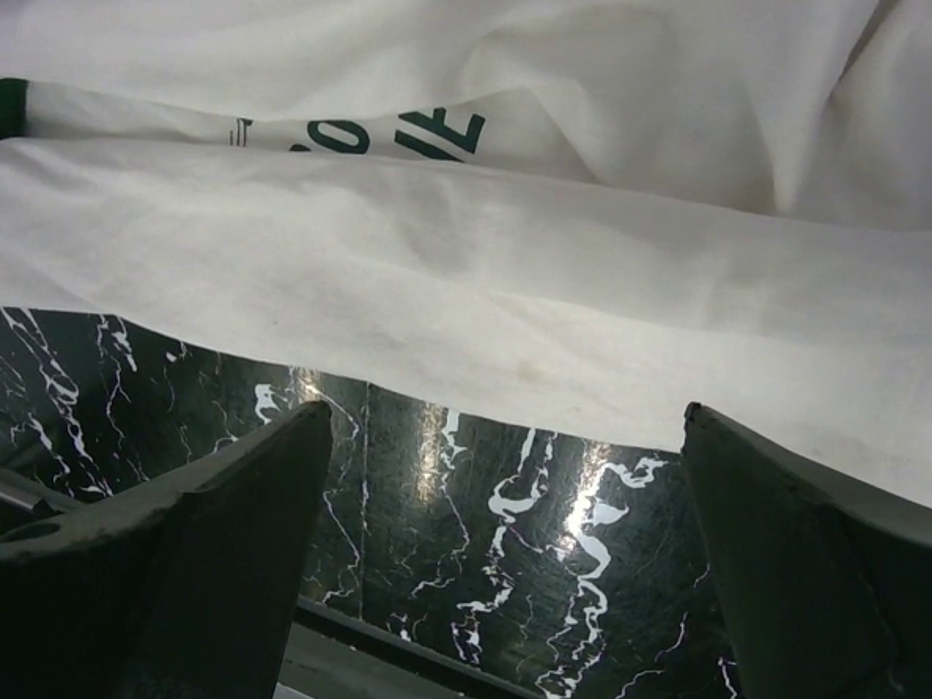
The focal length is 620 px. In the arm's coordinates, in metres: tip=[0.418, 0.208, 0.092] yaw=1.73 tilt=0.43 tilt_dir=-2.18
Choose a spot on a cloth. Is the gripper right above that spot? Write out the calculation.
Cloth: pixel (721, 197)
Where the gripper would land: (566, 295)
Error right in the picture ≈ 0.042 m
Error up in the picture ≈ 0.041 m
Picture right, in the arm's axes = (cos(yaw), sin(yaw)) = (cos(1.73), sin(1.73)) = (-0.159, 0.987)
Picture up, in the arm's axes = (-sin(yaw), cos(yaw)) = (-0.987, -0.159)
Move = error right * picture right + error up * picture up = 0.042 * (-0.159, 0.987) + 0.041 * (-0.987, -0.159) = (-0.047, 0.035) m
Goal = tip + move = (0.418, 0.208) + (-0.047, 0.035) = (0.371, 0.243) m
Length of the move = sqrt((-0.047)^2 + 0.035^2) = 0.059 m
Lined up (within 0.02 m)? 0.059 >= 0.02, so no
